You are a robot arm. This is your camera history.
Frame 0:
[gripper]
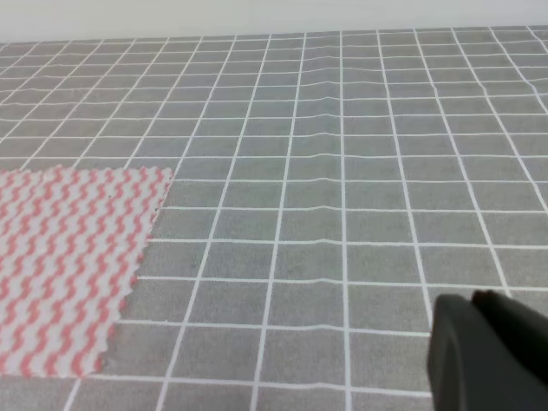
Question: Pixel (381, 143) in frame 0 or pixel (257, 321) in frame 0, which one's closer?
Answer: pixel (257, 321) in frame 0

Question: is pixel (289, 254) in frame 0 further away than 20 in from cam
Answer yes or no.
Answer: no

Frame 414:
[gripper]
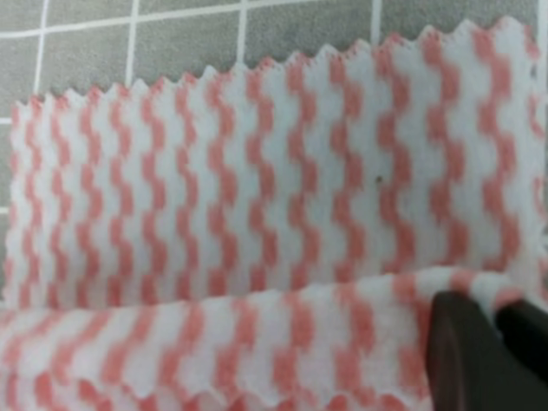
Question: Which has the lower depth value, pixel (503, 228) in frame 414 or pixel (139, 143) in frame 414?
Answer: pixel (503, 228) in frame 414

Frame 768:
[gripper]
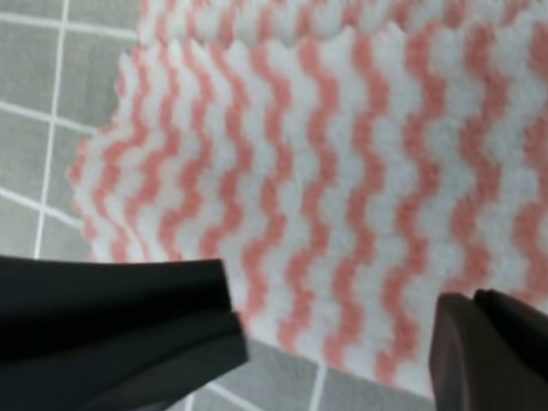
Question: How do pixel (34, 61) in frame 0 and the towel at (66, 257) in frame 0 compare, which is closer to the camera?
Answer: towel at (66, 257) in frame 0

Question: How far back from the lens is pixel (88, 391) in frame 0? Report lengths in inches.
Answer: 10.7

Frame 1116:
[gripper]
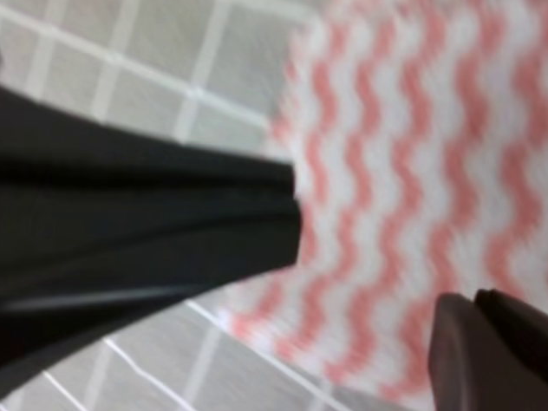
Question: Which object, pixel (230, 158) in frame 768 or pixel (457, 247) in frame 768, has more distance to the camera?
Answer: pixel (230, 158) in frame 768

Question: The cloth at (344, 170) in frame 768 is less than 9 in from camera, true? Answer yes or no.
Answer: yes

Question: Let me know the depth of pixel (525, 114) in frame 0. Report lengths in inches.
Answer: 19.8

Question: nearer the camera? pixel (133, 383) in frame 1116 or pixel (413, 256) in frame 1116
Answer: pixel (413, 256) in frame 1116

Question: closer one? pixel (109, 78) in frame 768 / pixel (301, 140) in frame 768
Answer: pixel (301, 140) in frame 768

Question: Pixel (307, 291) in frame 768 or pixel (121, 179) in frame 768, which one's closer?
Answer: pixel (307, 291) in frame 768

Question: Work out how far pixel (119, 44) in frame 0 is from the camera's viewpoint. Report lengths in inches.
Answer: 28.9

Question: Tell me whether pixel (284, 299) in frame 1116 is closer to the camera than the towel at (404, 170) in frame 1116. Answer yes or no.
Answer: no

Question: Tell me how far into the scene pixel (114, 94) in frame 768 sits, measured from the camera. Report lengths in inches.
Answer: 8.2

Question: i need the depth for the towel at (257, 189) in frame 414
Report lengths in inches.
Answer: 6.6

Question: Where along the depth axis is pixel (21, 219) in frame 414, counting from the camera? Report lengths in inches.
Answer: 8.4

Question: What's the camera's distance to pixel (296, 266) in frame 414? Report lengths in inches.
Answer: 6.3

